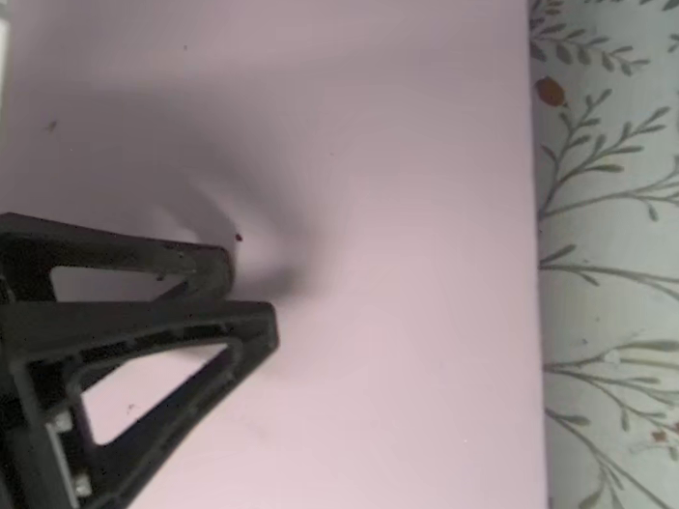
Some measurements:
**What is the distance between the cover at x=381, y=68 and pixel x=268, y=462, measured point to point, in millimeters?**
Roughly 136 mm.

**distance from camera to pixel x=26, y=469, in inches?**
Roughly 5.9 in.

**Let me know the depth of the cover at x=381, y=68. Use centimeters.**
Roughly 23.6 cm.

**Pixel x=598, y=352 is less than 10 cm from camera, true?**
No.

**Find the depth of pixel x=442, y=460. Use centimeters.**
Roughly 22.8 cm.

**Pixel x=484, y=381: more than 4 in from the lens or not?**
Yes.

